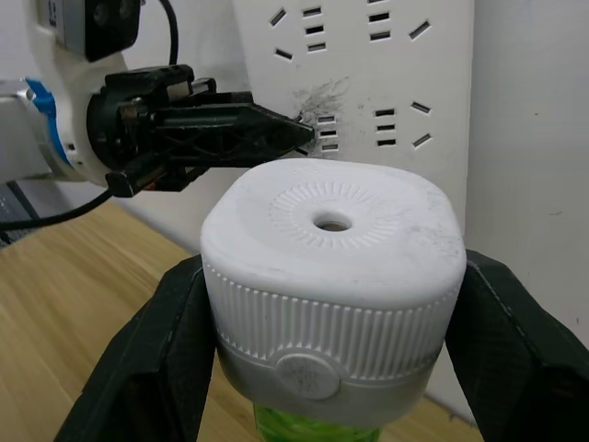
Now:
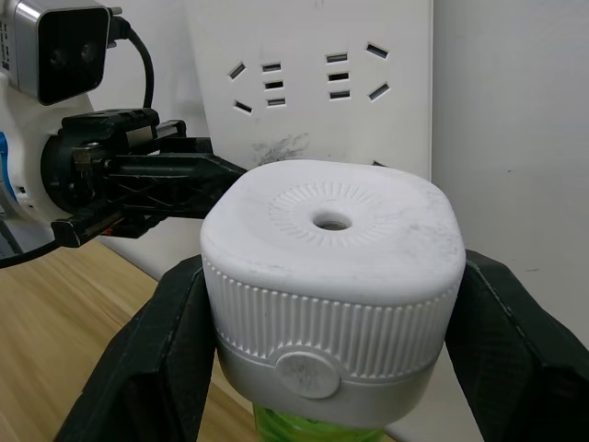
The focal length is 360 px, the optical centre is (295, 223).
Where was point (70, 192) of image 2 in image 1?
[117, 148]
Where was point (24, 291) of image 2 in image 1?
[55, 256]
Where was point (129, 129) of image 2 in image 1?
[169, 84]
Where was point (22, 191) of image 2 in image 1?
[72, 148]
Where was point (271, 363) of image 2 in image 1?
moved
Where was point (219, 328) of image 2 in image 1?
on the gripper
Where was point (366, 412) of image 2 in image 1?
on the gripper
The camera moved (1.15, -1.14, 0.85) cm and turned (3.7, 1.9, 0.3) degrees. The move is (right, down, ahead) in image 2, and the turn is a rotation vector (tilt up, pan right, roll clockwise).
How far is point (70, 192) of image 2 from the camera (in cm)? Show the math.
In image 1: (117, 148)
Lens distortion: small
With the camera's turn undone = (117, 148) rotated by (-3.7, -1.9, -0.3) degrees = (104, 172)
Shift in x = 104 - 70 = 34 px
Pixels from centre = 104 - 295 = -191 px
Depth = (focal length · move right - pixels from centre · move ahead) / shift = (360 · 1.15 - (-191) · 0.85) / 34 = (414 - (-162.35)) / 34 = 576.35 / 34 = 17.0 cm
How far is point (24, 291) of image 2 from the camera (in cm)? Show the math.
In image 1: (55, 256)
Lens distortion: too large to triangulate
Estimated depth ≈ 48.8 cm
